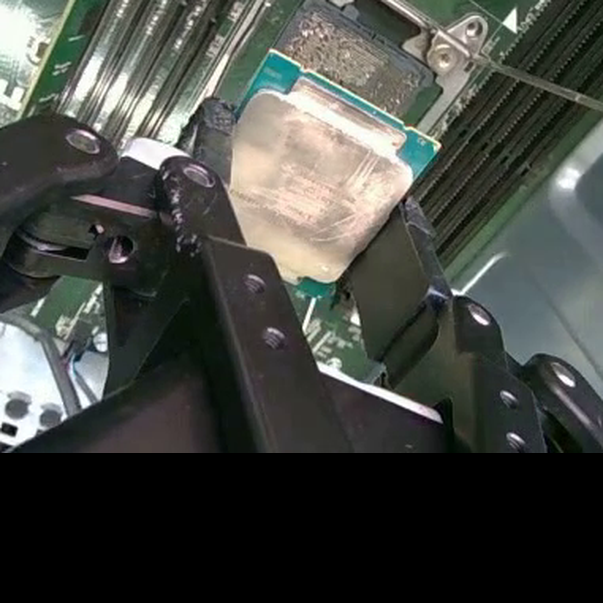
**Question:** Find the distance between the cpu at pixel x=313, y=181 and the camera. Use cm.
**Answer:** About 14.4 cm

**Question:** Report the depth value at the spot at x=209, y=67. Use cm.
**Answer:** About 20.3 cm

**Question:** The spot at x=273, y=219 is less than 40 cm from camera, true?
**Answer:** Yes

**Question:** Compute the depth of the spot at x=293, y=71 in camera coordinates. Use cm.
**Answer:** About 13.4 cm

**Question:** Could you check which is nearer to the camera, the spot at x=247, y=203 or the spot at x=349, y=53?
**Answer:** The spot at x=247, y=203

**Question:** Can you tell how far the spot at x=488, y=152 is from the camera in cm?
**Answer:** About 23.1 cm

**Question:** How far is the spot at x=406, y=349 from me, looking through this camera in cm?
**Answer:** About 12.6 cm

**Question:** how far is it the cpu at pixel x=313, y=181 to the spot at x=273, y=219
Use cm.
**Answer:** About 1.4 cm

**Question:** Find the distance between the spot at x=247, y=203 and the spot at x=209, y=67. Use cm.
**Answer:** About 7.6 cm

